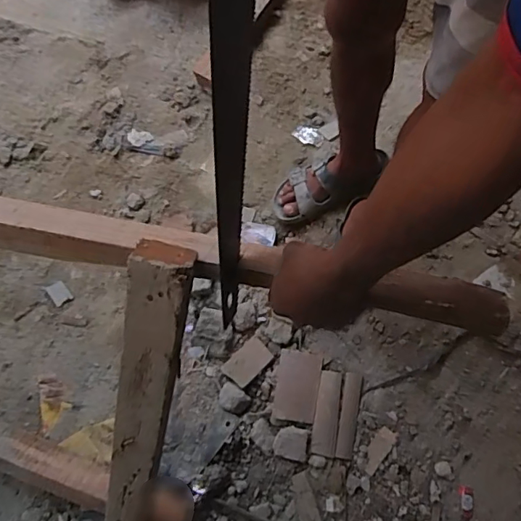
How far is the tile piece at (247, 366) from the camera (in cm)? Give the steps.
Edges: (230, 380), (266, 345)
Real size ≈ 9.4 cm
Apparent size = √((266 - 230)² + (380 - 345)²) = 50 px
Focal length ≈ 500 px
Distance from the camera = focal length × real size / apparent size = 500 × 9.4 / 50 = 94.0 cm
